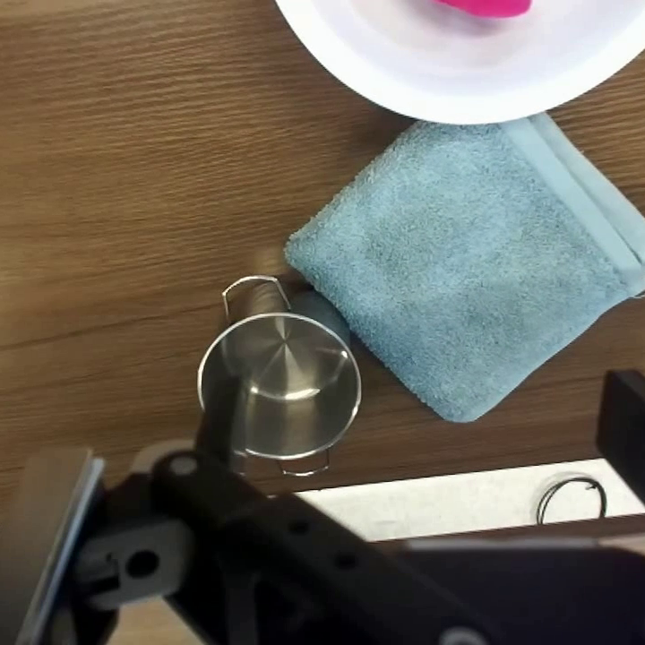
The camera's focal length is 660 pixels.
Not the length, the width: how wide is the towel at (480, 245)? Tell me briefly. Just about 17.3 cm.
